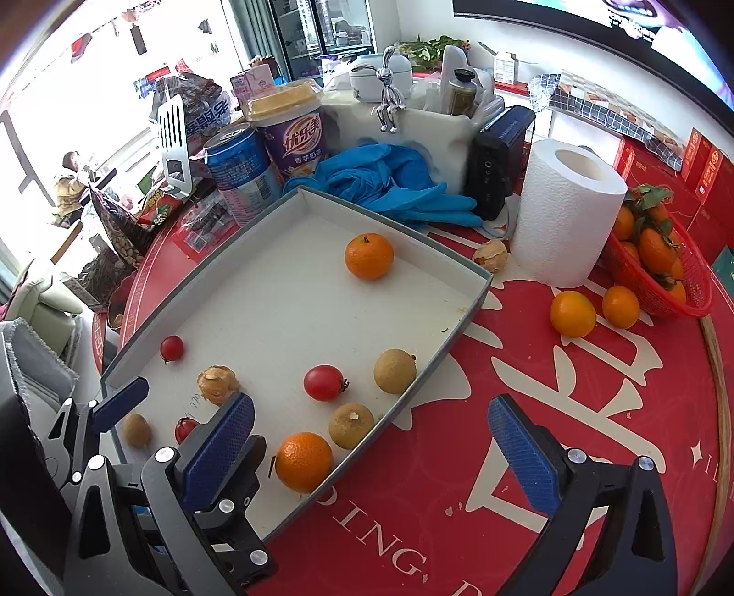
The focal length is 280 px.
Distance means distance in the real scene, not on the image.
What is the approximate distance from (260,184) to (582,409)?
33.4 centimetres

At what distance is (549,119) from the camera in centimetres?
93.3

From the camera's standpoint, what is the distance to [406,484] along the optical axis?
142mm

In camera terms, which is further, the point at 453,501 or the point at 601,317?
the point at 601,317

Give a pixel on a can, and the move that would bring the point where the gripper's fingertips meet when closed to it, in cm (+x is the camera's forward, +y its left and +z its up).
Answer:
(243, 174), offset (10.0, 12.2, 16.9)

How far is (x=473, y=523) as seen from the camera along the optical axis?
0.401 feet

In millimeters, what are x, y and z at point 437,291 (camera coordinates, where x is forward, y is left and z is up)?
(208, -51, 16)

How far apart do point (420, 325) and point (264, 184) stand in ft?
0.674

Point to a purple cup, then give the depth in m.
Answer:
(294,133), 0.227 m

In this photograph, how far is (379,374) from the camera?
0.538 ft

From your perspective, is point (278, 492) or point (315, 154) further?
point (315, 154)

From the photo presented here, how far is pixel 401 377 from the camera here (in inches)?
6.27

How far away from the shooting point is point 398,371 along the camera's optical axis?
0.523ft

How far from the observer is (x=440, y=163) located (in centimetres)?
22.3

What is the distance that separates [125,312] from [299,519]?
1.056 ft

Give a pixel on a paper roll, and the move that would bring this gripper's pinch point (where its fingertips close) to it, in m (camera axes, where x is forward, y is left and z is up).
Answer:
(564, 216), offset (0.017, -0.128, 0.101)

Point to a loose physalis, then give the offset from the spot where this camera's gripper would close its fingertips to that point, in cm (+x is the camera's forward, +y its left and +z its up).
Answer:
(491, 253), offset (6.8, -9.1, 8.2)

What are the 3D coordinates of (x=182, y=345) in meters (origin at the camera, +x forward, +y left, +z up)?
(0.206, 0.162, -0.028)

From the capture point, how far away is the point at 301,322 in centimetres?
20.9

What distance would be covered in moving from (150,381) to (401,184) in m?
0.298

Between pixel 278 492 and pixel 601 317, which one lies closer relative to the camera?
pixel 278 492
